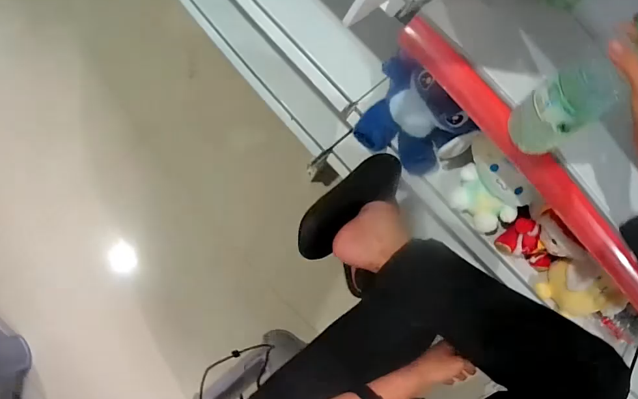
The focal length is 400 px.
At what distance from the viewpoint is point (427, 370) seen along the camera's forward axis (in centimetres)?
48.7

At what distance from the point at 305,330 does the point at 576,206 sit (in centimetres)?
77.5

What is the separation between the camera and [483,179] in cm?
65.3

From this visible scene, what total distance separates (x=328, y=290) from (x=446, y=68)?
0.74m

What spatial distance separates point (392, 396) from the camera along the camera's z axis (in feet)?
1.53

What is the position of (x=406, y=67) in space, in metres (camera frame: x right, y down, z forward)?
(0.145, -0.227, 0.648)

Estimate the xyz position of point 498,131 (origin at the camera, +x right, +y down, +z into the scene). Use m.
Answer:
(0.233, -0.088, 0.481)

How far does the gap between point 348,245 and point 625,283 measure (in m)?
0.43

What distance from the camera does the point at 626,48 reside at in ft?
0.80

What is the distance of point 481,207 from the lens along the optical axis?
696 mm

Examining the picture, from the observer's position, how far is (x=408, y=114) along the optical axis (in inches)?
26.32

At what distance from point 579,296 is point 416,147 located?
436mm

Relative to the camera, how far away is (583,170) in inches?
17.59

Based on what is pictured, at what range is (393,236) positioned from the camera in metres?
0.57

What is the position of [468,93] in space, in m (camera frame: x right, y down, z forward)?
(0.192, -0.137, 0.481)

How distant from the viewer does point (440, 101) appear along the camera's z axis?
0.60m
